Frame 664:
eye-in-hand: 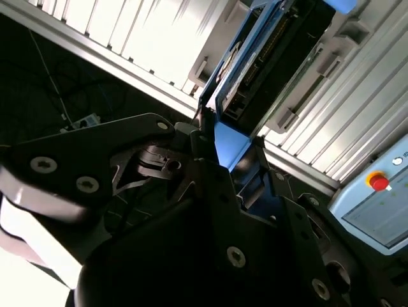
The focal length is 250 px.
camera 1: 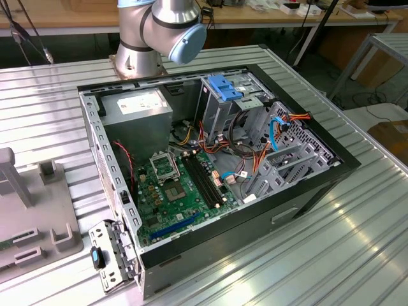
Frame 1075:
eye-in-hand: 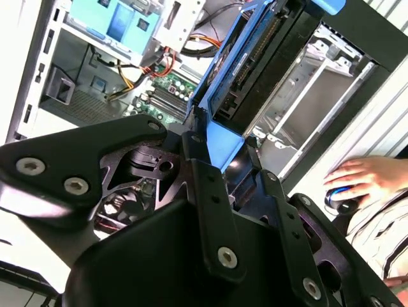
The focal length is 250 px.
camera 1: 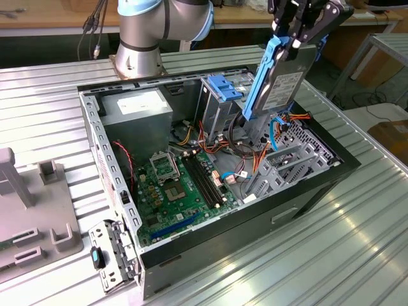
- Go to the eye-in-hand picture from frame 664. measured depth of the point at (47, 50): 120.1 centimeters
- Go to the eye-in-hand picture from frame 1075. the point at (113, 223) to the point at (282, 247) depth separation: 30.2 centimeters
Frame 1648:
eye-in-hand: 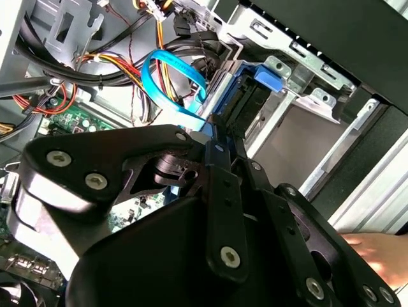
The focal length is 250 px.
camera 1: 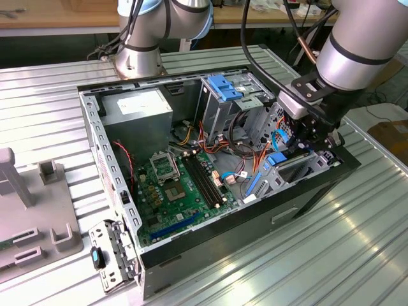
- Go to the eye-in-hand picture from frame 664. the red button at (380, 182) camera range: 46.8 centimeters
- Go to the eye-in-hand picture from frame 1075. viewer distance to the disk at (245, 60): 13.4 centimeters
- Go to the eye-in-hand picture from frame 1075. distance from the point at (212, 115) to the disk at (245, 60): 3.4 centimeters
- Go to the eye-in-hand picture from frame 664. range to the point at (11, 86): 127.9 centimeters
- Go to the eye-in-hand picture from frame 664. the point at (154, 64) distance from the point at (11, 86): 124.9 centimeters
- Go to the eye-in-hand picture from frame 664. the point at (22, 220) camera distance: 6.6 centimeters
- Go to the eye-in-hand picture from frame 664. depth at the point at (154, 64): 43.1 centimeters
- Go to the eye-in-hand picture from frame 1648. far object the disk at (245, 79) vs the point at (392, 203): the point at (392, 203)
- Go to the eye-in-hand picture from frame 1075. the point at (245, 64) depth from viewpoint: 13.4 centimeters
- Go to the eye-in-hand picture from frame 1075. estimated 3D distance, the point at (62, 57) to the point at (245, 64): 39.5 centimeters
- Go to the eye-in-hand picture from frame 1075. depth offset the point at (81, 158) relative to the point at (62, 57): -34.0 centimeters
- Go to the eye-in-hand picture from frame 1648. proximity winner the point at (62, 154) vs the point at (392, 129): the point at (62, 154)
